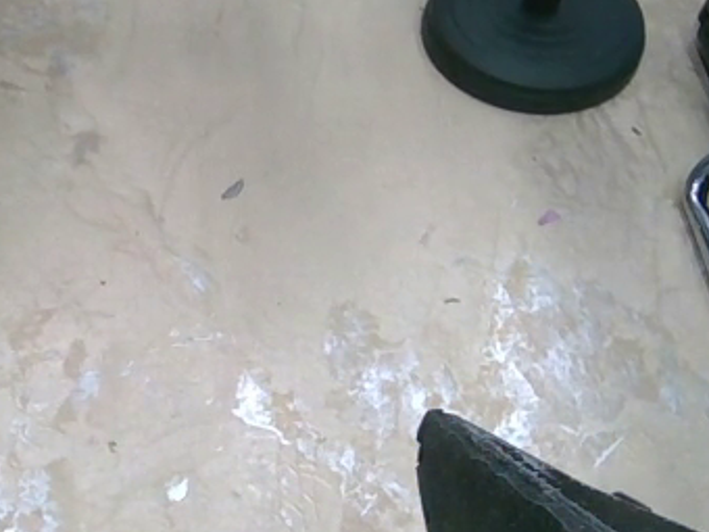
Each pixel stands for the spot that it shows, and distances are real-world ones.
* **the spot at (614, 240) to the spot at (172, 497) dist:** 0.230m
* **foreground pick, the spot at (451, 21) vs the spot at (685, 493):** The spot at (685, 493)
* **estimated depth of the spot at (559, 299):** 0.418m
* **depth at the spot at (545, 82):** 0.473m
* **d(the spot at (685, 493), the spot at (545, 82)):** 0.204m
